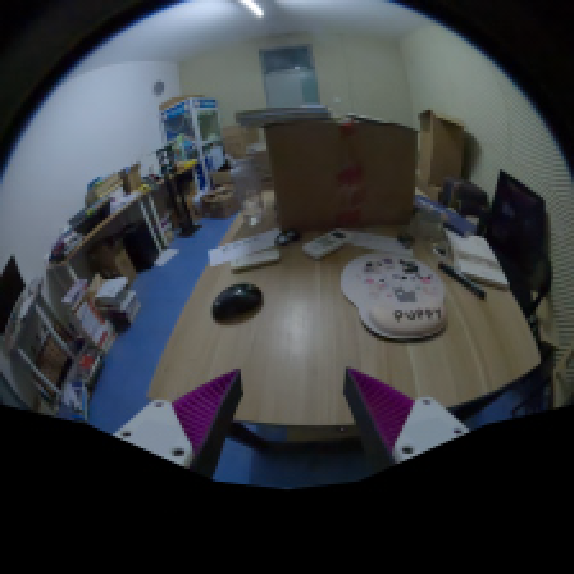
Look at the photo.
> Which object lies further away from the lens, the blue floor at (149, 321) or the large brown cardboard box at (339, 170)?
the blue floor
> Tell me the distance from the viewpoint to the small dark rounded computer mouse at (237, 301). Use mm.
413 millimetres
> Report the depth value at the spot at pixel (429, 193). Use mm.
1778 millimetres
